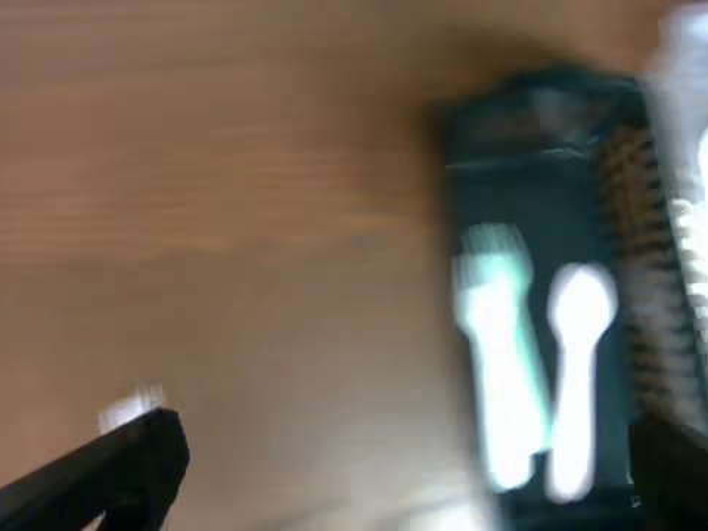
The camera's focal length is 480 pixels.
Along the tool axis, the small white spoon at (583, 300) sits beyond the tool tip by twenty-three centimetres.
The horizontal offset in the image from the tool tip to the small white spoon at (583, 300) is thirteen centimetres to the right.
